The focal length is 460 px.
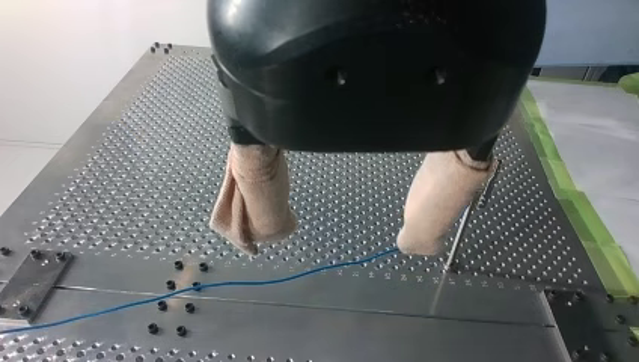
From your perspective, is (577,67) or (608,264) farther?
(577,67)

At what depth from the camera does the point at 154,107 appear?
2.822 ft

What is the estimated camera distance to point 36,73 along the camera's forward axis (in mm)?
1696

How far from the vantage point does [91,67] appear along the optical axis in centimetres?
166.1

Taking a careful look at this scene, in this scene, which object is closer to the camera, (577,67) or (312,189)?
(312,189)

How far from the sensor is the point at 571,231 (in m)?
0.66

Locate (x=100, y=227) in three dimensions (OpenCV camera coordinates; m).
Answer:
(-0.297, 0.042, 0.609)

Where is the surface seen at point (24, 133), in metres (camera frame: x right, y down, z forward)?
(-1.215, -0.250, 1.860)

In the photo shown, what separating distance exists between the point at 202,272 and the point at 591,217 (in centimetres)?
56.5

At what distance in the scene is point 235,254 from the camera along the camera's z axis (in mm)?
587

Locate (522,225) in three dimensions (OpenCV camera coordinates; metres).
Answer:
(0.285, 0.044, 0.664)

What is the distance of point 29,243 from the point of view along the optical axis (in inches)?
22.73

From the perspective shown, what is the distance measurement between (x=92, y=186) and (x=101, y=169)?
4.2 centimetres

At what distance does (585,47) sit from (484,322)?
88.7 centimetres

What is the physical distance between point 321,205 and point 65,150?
424mm

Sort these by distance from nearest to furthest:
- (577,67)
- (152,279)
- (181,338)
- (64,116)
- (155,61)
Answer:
(181,338) < (152,279) < (155,61) < (577,67) < (64,116)

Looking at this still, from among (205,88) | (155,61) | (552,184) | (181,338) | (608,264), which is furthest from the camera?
(155,61)

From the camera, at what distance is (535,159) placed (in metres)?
0.81

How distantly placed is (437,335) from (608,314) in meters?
0.22

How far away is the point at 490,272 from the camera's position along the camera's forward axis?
0.59 metres

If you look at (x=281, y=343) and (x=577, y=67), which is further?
(x=577, y=67)

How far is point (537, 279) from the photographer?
1.921 feet

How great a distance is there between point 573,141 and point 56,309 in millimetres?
873
